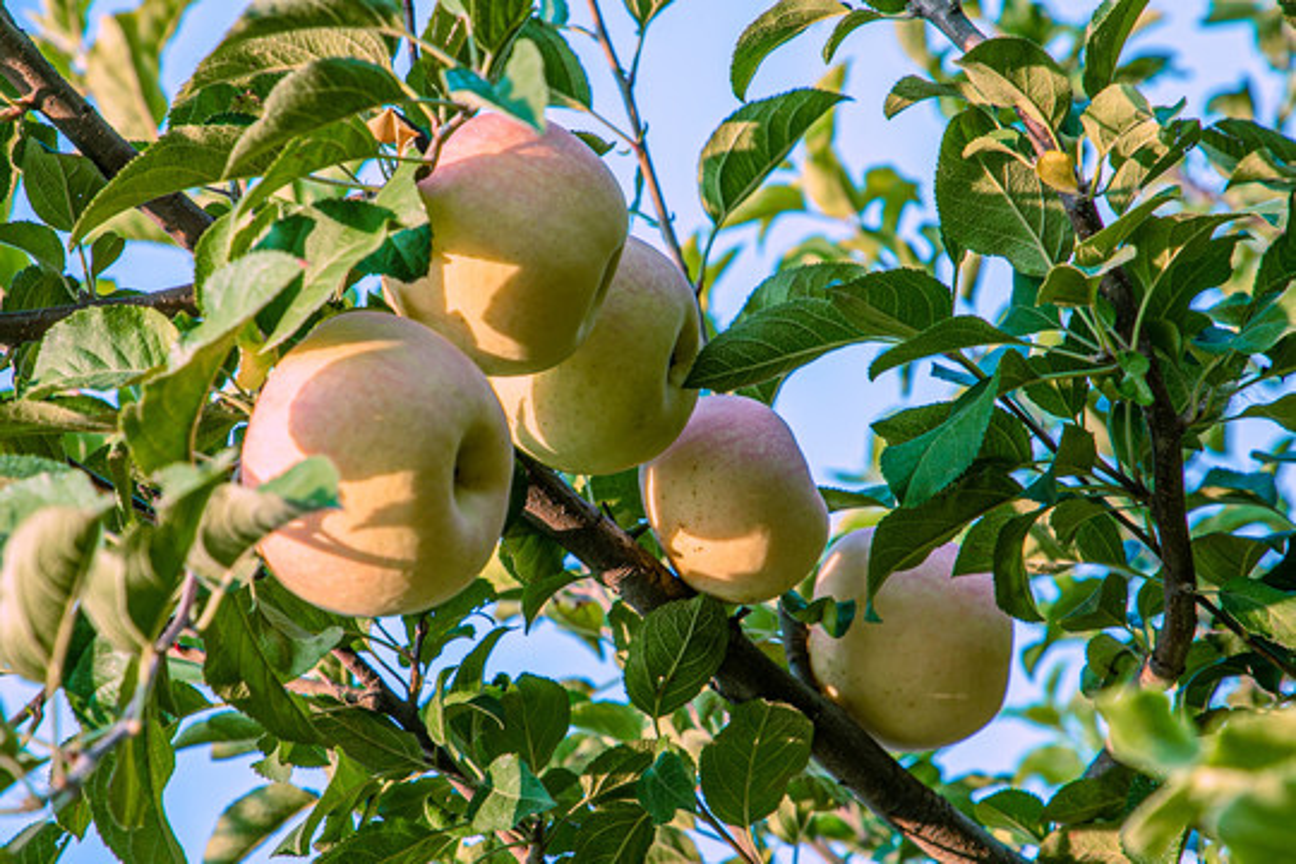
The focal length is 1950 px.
How long would a straight line from the shaded leaf at <102, 349> to the green leaf at <202, 358> be?
Options: 16 centimeters | 8 centimeters
=> 8 centimeters
How long would a straight line from the thin twig at <135, 704> to the apple at <382, 464> be?
Options: 10 centimeters | 5 centimeters
=> 10 centimeters
Before the grasp: does the apple at <382, 464> fit within a 10 centimeters grip aperture?
Options: No | Yes
=> Yes
How far does the camera sit from the thin twig at <135, 704>?
Options: 30 centimeters | 48 centimeters | 76 centimeters | 19 centimeters
=> 48 centimeters
